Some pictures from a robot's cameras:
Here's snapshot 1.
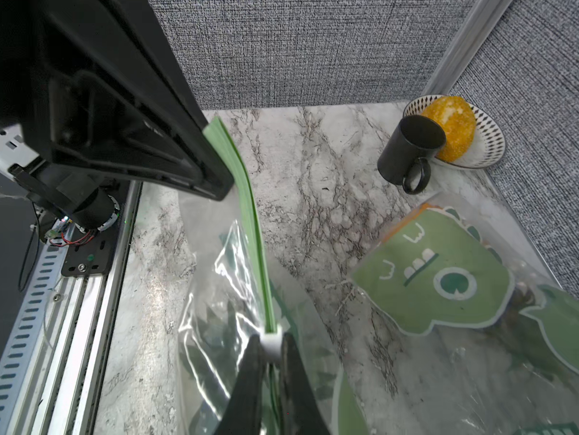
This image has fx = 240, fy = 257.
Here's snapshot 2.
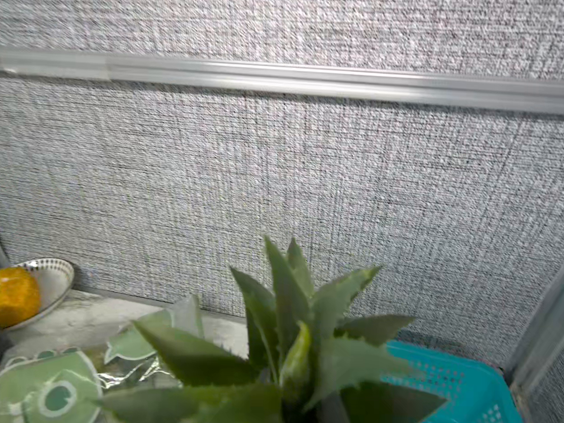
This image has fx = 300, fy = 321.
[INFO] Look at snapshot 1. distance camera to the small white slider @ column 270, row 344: 8.5 centimeters
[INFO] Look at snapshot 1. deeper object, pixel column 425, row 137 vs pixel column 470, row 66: pixel column 470, row 66
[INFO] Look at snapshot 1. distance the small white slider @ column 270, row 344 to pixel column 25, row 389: 43.4 centimeters
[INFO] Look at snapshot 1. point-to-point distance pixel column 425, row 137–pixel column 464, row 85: 29.6 centimeters
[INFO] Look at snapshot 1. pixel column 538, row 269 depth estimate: 45.4 centimeters
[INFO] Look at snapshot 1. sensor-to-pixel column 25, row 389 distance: 29.6 centimeters
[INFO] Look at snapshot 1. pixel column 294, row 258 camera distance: 41.9 centimeters
